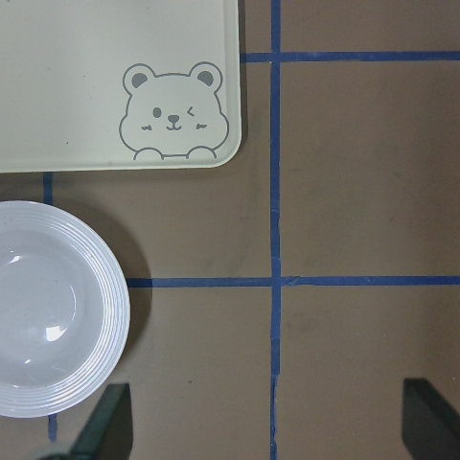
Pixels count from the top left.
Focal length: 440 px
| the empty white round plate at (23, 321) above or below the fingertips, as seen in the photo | above |
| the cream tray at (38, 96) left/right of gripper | left |
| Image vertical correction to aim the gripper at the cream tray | up |
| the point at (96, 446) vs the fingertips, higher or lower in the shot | lower |
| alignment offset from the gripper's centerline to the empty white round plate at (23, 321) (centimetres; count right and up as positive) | (-23.9, -7.1) |
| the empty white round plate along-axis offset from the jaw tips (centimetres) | 31.6 |
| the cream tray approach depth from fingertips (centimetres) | 32.8 |
